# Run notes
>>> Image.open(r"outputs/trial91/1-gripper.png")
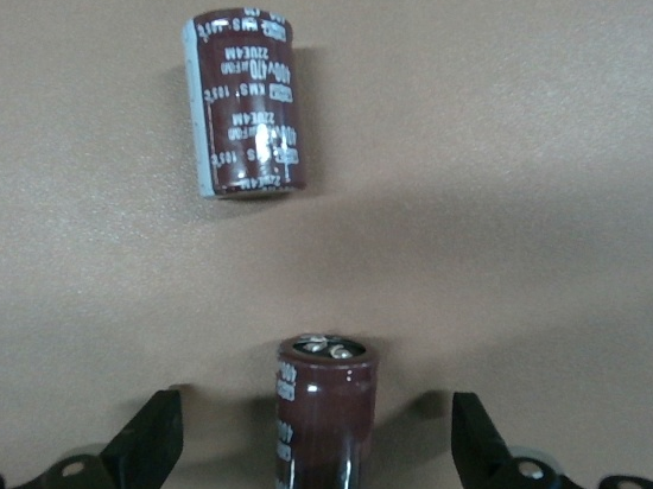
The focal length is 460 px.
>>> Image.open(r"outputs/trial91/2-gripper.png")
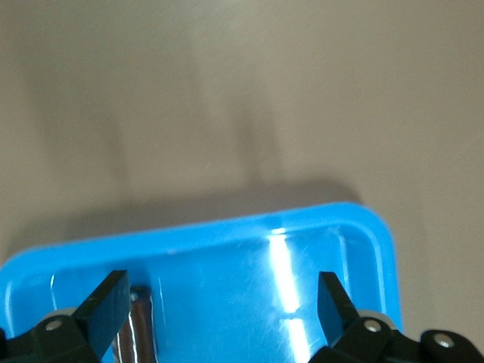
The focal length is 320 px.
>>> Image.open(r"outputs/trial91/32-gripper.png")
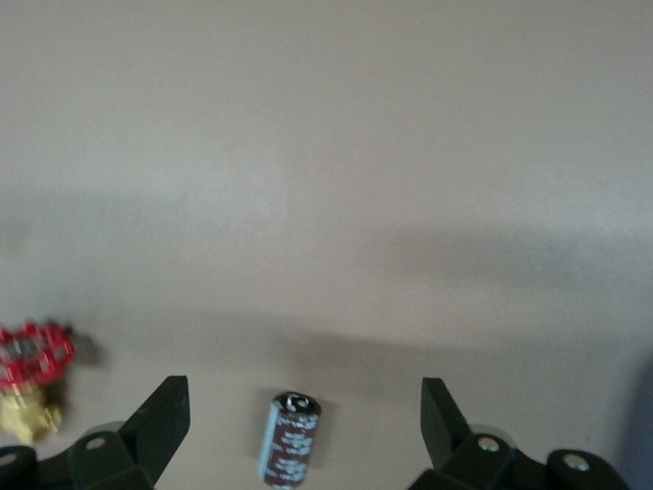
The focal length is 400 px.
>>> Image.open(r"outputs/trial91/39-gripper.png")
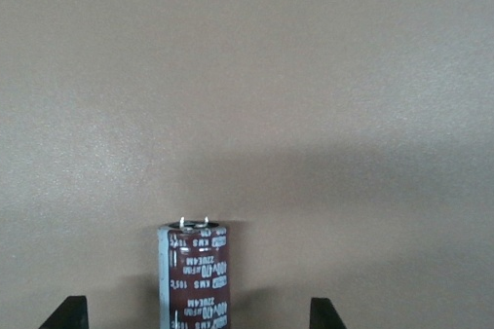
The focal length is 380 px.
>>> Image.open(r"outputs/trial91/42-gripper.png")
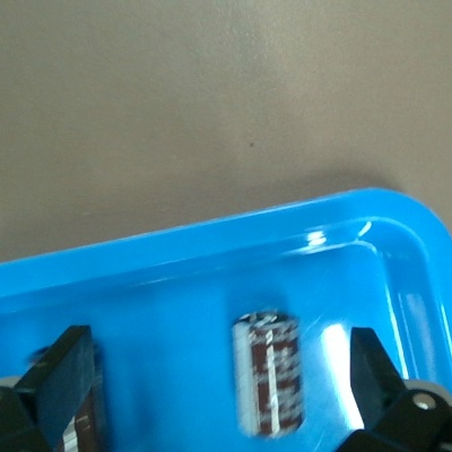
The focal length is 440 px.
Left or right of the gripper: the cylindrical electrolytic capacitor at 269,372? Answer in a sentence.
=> It's right for the cylindrical electrolytic capacitor at 269,372.
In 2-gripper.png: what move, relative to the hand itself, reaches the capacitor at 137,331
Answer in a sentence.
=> Move the gripper 6.0 centimetres to the left, 4.9 centimetres down and 4.2 centimetres forward.
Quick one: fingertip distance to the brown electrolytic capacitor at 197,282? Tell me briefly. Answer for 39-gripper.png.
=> Looks like 2.7 centimetres.
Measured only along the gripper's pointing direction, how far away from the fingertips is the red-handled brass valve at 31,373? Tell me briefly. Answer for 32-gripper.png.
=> Something like 6.4 centimetres.
